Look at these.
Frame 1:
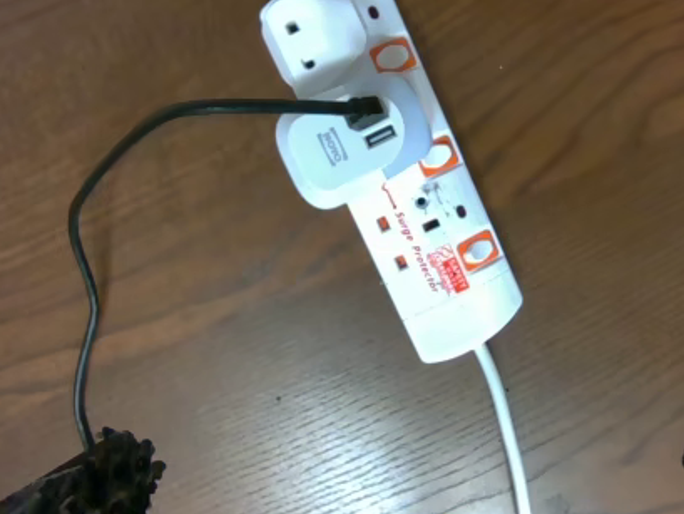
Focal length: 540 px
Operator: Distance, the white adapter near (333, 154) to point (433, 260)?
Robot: Around 8.0 centimeters.
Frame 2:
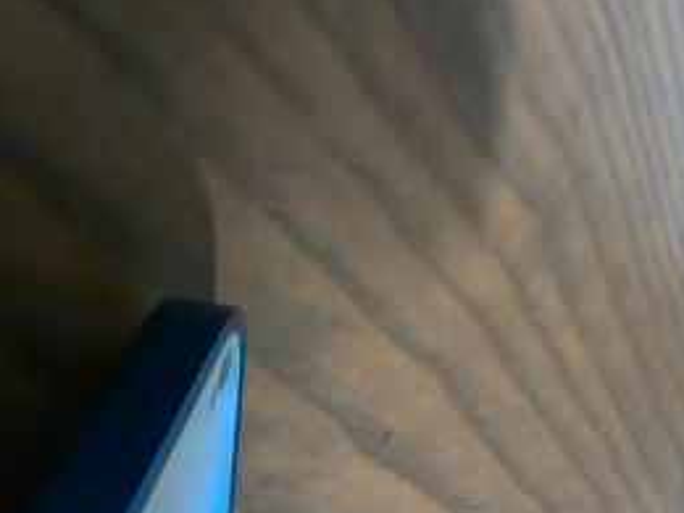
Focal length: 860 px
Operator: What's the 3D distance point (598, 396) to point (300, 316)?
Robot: Around 12.2 centimeters.
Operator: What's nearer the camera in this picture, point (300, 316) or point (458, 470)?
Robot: Point (300, 316).
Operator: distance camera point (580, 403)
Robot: Around 19.8 centimeters.
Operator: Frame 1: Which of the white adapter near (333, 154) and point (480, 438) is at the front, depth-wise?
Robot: The white adapter near (333, 154).
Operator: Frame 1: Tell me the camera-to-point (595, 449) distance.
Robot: Around 31.8 centimeters.
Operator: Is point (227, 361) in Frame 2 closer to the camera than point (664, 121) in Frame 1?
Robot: Yes.
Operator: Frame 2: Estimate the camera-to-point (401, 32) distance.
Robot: Around 10.1 centimeters.
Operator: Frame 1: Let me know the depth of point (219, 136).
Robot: Around 31.2 centimeters.
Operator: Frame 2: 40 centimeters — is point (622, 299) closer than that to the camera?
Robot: Yes.
